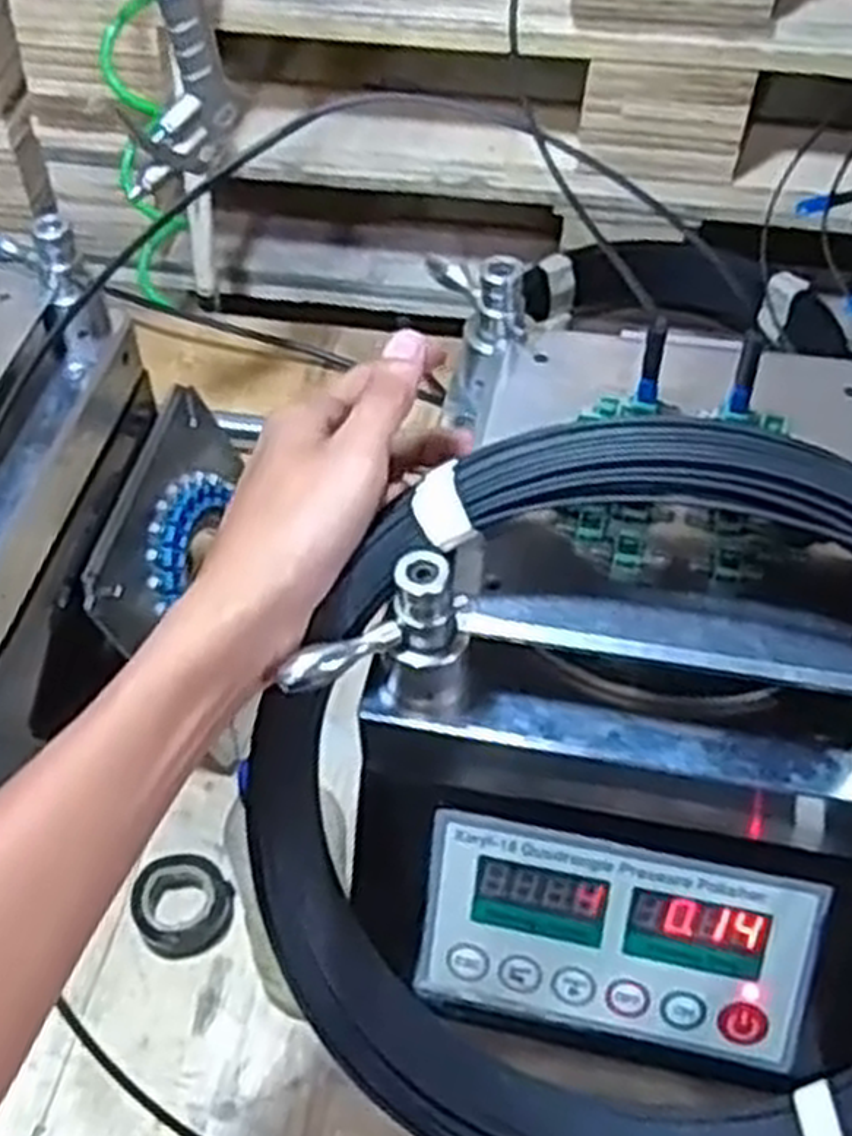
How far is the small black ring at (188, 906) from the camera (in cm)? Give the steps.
Endpoints: (181, 853), (181, 961)
Real size ≈ 5.9 cm
Size in pixels = 961 − 853 = 108 px
Focal length ≈ 1170 px
Distance from the camera = focal length × real size / size in pixels = 1170 × 5.9 / 108 = 63.9 cm
